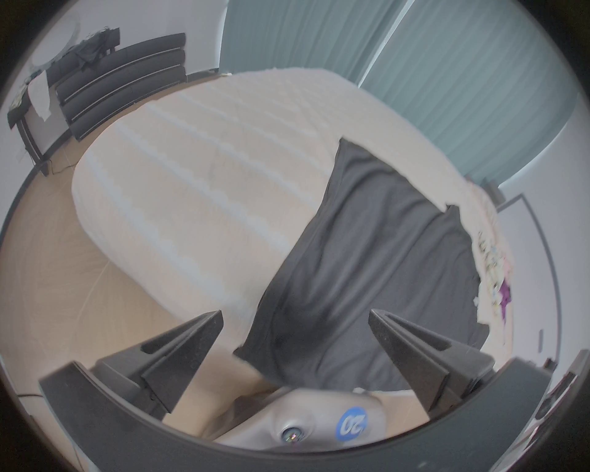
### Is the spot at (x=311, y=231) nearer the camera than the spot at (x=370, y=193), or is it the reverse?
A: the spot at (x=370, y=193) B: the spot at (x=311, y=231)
B

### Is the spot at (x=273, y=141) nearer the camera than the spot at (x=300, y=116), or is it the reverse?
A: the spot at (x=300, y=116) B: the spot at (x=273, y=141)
B

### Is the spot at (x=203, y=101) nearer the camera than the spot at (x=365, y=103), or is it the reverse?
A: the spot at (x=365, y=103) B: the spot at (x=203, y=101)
B

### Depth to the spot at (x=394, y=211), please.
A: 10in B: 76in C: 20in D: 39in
A

